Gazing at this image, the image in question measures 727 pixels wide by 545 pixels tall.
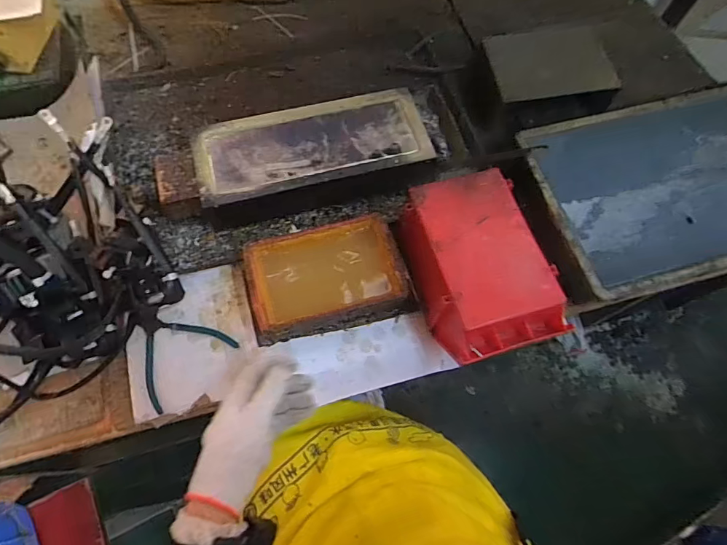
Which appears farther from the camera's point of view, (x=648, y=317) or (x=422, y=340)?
(x=648, y=317)

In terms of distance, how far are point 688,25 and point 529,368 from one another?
3.856ft

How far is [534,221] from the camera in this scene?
2.344 feet

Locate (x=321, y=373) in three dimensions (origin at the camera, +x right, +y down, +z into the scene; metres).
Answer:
(-0.058, 0.140, 0.604)

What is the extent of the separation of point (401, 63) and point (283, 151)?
14.14 inches

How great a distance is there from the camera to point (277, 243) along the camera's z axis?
60.5cm

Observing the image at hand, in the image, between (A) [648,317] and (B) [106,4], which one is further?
(A) [648,317]

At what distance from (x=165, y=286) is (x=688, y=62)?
38.66 inches

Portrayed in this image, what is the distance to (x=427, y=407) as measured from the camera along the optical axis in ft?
4.88

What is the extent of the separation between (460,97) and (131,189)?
583 millimetres

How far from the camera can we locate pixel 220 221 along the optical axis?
0.69 meters

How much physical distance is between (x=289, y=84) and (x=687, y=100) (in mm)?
713

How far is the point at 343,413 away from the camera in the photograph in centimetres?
62.2

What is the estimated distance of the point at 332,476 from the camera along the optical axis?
534mm

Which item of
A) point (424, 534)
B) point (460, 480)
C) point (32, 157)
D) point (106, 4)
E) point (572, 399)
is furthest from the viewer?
point (572, 399)

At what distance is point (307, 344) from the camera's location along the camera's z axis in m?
0.62

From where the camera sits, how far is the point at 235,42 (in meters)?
0.86

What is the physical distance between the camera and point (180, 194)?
61.7 cm

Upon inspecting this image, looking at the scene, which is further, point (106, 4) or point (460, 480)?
point (106, 4)

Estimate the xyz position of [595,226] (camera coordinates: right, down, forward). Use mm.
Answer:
(548, -108, 1029)

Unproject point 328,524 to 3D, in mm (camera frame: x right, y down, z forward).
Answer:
(-40, 288, 498)

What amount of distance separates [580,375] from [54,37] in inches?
69.32

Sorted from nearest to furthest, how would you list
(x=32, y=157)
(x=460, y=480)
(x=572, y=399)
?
(x=460, y=480) → (x=32, y=157) → (x=572, y=399)
